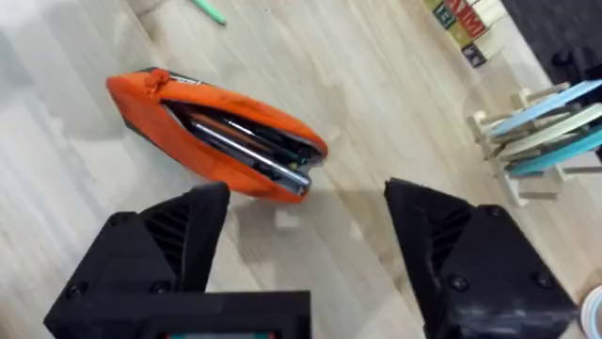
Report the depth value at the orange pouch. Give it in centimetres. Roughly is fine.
33 centimetres
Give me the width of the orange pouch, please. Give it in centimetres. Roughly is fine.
9 centimetres
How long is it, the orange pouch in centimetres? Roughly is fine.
22 centimetres
